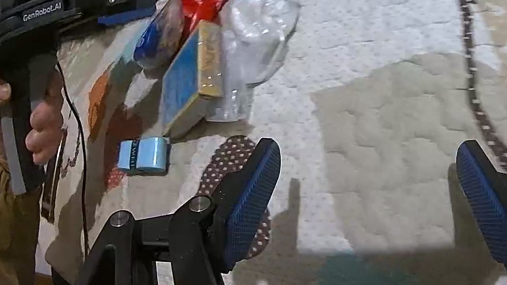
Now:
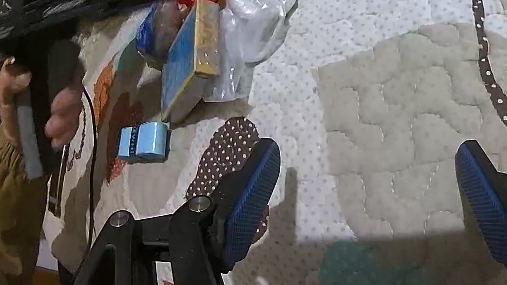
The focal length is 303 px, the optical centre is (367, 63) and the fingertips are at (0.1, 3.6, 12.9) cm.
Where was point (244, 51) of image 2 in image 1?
[245, 72]
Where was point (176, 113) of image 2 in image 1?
[177, 129]
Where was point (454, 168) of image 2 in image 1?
[444, 185]
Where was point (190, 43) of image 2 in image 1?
[193, 64]
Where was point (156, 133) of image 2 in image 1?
[157, 147]
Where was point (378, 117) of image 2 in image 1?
[374, 140]
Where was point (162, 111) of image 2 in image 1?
[162, 126]
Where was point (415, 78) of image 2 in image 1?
[407, 105]
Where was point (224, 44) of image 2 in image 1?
[225, 66]
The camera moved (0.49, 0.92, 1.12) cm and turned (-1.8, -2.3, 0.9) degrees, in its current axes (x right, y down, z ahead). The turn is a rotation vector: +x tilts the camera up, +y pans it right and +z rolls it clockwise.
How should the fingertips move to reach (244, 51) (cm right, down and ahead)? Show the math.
Same point in image 1: (245, 72)
Lens distortion: small
Without the rotation = (245, 72) rotated by (1.8, 2.3, -0.9) degrees = (259, 64)
Parallax in x = 259 - 244 = 15 px
Pixels from centre = 259 - 367 = -108 px
Depth = (focal length × move right - pixels from centre × move ahead) / parallax = (303 × 0.49 - (-108) × 1.12) / 15 = (148.47 - (-120.96)) / 15 = 269.43 / 15 = 18.0 cm
Right of the camera ≈ -7.7 cm
Down from the camera ≈ -0.8 cm
From the fingertips = (right, down, depth) - fingertips = (-7.7, -0.8, 18.0) - (0.1, 3.6, 12.9) = (-7.8, -4.4, 5.1) cm
If I closed now, would that point be between the fingertips? no
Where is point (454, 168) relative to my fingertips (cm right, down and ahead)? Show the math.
Same point in image 1: (444, 185)
Lens distortion: too large to triangulate
Estimated depth ≈ 11.9 cm
Right of the camera ≈ 3.7 cm
Down from the camera ≈ 4.4 cm
From the fingertips = (right, down, depth) - fingertips = (3.7, 4.4, 11.9) - (0.1, 3.6, 12.9) = (3.6, 0.8, -1.0) cm
If I closed now, would that point be between the fingertips? maybe
